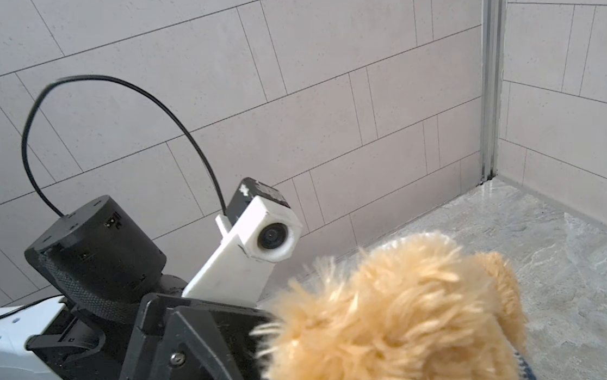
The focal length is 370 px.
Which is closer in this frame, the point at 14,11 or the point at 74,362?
the point at 74,362

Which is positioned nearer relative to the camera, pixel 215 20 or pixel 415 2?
pixel 215 20

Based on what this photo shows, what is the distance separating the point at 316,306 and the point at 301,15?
639mm

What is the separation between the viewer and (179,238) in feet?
2.32

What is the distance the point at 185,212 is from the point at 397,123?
44.1 cm

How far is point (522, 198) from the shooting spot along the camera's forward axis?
0.74 metres

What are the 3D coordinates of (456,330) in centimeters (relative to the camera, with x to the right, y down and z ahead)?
(3.8, 3.2, 8.2)

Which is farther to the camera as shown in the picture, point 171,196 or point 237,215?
point 171,196

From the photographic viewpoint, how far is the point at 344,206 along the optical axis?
798 mm

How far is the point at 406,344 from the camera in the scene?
81 mm

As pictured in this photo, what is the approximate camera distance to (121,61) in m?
0.61

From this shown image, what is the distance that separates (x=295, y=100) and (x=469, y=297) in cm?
64.0

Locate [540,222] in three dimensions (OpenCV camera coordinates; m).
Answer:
(0.471, 0.059, 0.666)

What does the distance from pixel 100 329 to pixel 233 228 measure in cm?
14.9

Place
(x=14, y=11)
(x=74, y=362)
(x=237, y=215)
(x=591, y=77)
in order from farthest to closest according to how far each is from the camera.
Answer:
(x=591, y=77) > (x=14, y=11) > (x=74, y=362) > (x=237, y=215)

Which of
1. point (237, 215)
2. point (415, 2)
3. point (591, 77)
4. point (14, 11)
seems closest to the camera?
point (237, 215)

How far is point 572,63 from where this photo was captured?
63.1cm

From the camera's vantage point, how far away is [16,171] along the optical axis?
0.60 meters

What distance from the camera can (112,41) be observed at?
599mm

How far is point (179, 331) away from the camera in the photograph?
206 mm

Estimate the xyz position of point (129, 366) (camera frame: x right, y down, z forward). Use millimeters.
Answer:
(-103, 100, 225)

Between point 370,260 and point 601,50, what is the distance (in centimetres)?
71.1

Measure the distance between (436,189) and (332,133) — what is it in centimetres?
30.9
